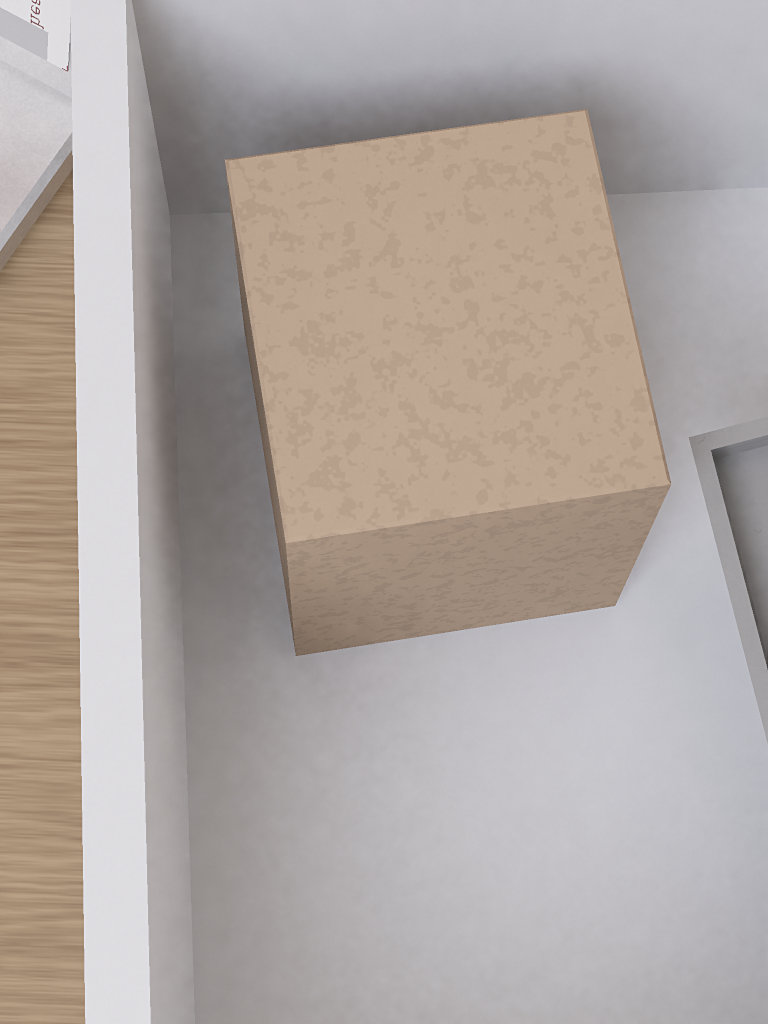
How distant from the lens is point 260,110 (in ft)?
1.605

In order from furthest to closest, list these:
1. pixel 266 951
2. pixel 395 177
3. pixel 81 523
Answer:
pixel 266 951, pixel 395 177, pixel 81 523

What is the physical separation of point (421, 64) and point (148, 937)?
0.218 m

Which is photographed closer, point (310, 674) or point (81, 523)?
point (81, 523)

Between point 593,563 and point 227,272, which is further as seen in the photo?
point 227,272

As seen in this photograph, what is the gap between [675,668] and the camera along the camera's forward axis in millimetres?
501

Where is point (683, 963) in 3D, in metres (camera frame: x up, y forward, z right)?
(-0.106, 0.478, 0.071)

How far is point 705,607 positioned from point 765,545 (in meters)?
0.047

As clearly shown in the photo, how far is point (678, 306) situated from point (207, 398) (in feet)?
0.412

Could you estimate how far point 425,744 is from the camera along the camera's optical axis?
0.494 meters

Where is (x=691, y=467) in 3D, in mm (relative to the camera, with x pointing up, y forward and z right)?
(11, 518, 78)

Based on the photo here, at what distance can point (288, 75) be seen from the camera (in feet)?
1.558

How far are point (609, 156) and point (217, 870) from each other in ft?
0.674

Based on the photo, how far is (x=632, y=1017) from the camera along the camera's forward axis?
474 millimetres

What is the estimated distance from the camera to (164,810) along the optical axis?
0.414 metres

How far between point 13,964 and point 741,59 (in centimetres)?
27.4

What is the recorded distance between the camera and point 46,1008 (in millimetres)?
475

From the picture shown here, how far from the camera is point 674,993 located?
0.476m

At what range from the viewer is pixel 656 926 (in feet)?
1.578

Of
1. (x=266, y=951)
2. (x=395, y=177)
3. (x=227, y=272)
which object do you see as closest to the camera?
(x=395, y=177)

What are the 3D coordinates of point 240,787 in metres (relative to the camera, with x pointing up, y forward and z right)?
(-0.066, 0.490, -0.035)

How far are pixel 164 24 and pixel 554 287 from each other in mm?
106

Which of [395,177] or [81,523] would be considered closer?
[81,523]
